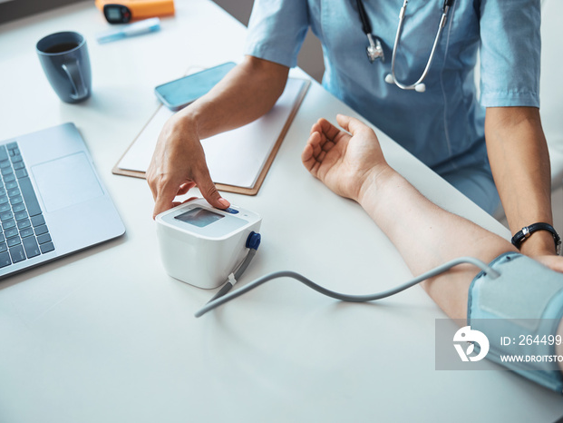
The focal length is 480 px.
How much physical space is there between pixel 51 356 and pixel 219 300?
0.67 feet

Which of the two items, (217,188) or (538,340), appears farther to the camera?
(217,188)

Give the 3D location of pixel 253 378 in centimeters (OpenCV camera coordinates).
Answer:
(-3, 18, 53)

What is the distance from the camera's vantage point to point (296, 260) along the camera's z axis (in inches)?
25.7

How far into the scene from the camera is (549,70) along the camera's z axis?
3.24ft

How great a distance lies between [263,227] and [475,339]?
32 cm

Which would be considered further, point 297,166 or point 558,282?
point 297,166

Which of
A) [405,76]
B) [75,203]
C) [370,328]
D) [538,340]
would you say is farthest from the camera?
[405,76]

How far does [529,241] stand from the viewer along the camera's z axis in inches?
25.9

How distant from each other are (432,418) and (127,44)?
1.03m

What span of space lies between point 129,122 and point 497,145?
2.15 feet

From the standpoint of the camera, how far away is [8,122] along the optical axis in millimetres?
939

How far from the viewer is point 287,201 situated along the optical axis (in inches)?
29.1

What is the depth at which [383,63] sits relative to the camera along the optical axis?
0.93 m

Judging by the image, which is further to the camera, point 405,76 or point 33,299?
point 405,76

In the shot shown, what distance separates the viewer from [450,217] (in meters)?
0.63

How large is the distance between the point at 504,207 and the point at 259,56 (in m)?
0.51

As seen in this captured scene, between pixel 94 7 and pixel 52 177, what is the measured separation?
692 millimetres

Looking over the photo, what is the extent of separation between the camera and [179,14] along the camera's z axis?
123 cm

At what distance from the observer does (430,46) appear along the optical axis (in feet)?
2.84

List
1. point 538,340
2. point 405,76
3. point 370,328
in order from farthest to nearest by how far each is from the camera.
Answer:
point 405,76
point 370,328
point 538,340

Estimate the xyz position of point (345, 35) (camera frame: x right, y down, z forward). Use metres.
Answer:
(0.12, -0.33, 0.91)

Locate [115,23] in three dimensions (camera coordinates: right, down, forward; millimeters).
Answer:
(-412, -468, 1211)
